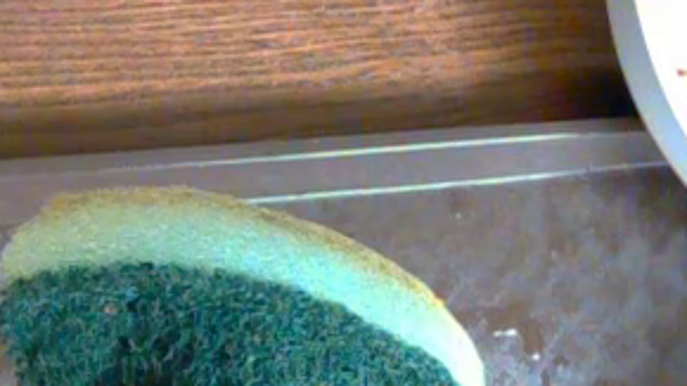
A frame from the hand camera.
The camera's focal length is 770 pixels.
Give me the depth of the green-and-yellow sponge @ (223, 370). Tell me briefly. Around 7.8 cm.
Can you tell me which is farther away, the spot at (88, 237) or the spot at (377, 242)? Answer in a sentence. I think the spot at (377, 242).
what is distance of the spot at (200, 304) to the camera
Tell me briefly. Somewhere near 7.9 cm.
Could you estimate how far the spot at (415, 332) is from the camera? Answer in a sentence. I'd estimate 8.7 cm.
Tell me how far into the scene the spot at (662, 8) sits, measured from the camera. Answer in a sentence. It's 26.1 cm away.
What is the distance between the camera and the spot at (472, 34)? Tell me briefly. Somewhere near 25.2 cm.
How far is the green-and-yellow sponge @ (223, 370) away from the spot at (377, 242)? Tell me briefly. roughly 15.7 cm
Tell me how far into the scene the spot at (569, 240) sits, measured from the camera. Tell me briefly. Looks like 26.1 cm.
